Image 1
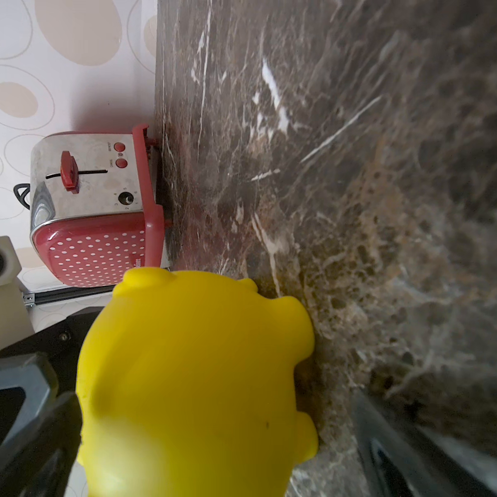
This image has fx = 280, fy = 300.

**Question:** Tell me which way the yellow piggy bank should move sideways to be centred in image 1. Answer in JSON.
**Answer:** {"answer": "right"}

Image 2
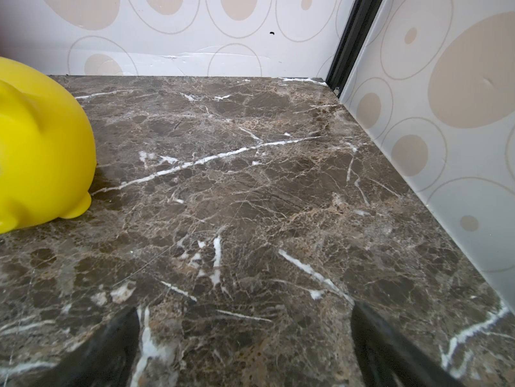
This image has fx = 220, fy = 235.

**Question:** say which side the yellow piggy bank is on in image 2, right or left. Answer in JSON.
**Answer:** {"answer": "left"}

